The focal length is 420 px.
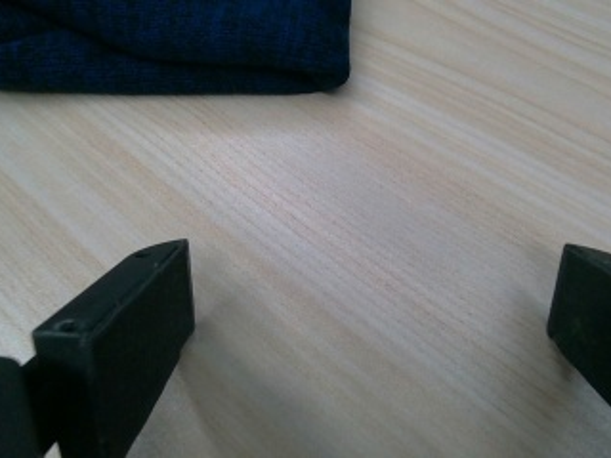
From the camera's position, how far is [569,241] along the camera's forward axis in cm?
11.0

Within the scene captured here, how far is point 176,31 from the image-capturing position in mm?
124

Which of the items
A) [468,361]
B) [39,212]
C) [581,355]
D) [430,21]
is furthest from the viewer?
[430,21]

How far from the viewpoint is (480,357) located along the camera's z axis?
0.320 feet

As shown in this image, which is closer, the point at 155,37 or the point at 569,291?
the point at 569,291

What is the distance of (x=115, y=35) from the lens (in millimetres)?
127

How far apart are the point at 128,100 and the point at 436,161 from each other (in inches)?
4.03

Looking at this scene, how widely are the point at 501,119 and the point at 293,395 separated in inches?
4.15

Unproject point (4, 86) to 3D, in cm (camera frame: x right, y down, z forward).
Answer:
(-10.0, -4.8, 14.4)

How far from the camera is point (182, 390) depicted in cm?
9.8

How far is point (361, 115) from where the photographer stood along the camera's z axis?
0.13m

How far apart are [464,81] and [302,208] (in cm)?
7.4

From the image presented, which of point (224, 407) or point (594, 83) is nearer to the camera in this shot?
point (224, 407)

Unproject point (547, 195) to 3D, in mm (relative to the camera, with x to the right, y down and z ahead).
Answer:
(71, -10, 117)

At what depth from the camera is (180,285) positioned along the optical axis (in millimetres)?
82

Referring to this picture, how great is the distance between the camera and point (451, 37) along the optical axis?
0.15m

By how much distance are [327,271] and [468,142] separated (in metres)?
0.06
